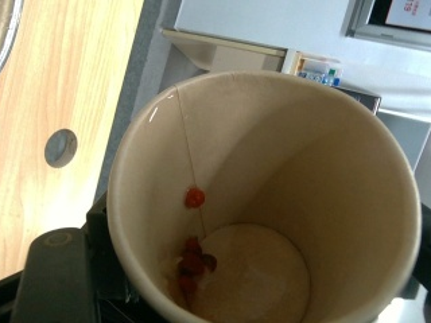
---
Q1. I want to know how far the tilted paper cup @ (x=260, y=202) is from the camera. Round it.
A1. 14 cm

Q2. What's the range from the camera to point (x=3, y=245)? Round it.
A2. 32 cm

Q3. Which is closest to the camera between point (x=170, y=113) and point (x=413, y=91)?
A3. point (x=170, y=113)

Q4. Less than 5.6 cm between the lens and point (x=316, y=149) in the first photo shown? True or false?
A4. false

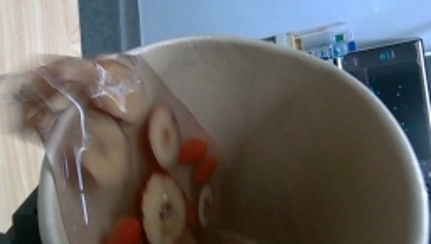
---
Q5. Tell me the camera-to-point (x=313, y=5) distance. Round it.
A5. 142 cm

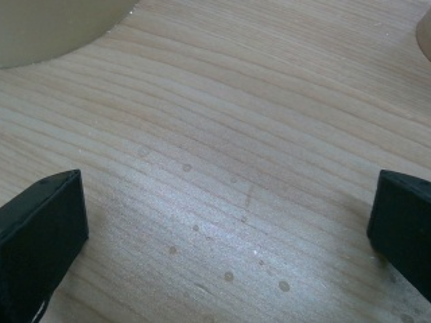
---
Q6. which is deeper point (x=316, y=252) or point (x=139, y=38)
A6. point (x=139, y=38)

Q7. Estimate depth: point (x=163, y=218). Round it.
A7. 10 cm

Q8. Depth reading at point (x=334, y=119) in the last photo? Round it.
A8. 12 cm

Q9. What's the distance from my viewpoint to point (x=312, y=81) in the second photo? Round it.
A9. 10 cm

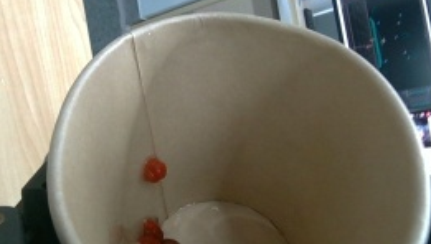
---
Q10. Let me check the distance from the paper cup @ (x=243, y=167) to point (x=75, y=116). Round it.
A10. 8 cm

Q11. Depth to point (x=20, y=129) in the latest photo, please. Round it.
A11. 33 cm

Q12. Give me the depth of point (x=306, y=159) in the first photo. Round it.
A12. 11 cm

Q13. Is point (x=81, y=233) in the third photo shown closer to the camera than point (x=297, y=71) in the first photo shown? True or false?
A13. true

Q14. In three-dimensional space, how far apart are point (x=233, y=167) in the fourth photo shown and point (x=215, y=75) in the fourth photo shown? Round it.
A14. 4 cm

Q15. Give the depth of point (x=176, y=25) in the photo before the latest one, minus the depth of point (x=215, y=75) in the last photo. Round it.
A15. 3 cm

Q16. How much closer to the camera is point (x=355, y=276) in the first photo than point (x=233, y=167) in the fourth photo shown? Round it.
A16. 6 cm

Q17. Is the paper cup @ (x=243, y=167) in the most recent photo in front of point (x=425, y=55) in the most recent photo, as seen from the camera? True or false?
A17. true

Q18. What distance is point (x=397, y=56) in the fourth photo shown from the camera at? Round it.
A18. 165 cm

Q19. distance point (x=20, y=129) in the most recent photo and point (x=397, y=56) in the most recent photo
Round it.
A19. 168 cm

